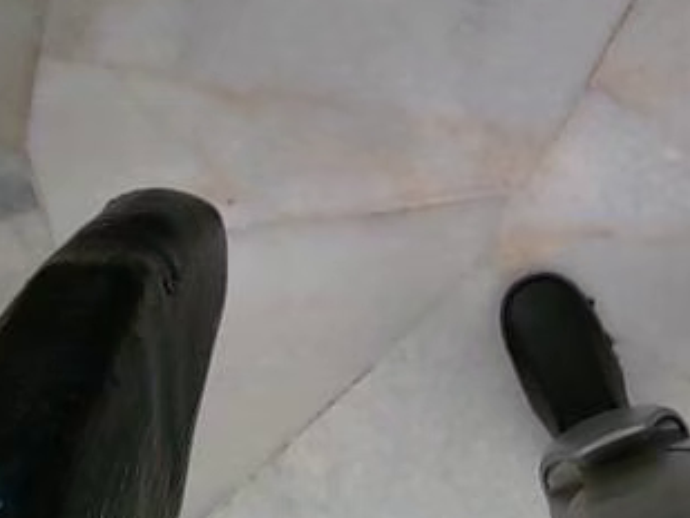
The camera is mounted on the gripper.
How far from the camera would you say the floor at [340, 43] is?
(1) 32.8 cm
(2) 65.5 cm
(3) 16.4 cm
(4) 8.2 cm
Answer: 2
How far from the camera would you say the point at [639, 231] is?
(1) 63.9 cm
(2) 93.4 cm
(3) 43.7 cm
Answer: 1
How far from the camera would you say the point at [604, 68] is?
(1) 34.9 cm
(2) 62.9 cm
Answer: 2
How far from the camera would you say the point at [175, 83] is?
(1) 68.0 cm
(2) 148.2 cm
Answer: 1
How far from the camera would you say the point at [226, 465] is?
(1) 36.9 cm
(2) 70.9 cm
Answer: 2
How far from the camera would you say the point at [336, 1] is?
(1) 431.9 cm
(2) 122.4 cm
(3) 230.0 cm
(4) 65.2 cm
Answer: 4
